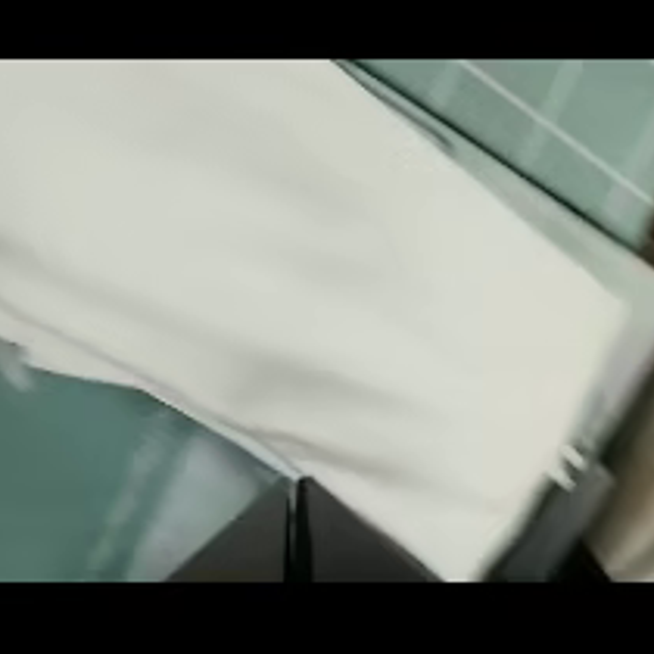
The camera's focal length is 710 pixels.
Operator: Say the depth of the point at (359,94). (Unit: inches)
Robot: roughly 14.9 in
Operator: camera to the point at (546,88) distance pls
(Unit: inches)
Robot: roughly 15.9 in
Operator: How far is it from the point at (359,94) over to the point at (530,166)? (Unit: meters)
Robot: roughly 0.109 m
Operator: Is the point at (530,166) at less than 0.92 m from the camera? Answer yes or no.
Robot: yes
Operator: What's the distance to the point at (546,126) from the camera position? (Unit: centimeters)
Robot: roughly 41.0 cm
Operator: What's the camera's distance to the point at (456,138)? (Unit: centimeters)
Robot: roughly 40.3 cm
